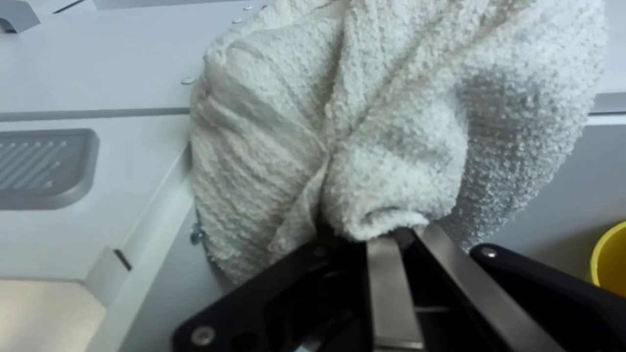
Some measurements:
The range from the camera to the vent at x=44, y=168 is 5.1 in.
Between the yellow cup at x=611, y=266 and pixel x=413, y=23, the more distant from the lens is the yellow cup at x=611, y=266.
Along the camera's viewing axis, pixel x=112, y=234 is 4.4 in out.
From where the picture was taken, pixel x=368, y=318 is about 3.3 in away.
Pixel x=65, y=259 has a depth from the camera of 4.1 in.
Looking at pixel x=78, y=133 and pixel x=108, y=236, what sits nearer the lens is pixel x=108, y=236.
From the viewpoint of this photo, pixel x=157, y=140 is 5.8 in away.
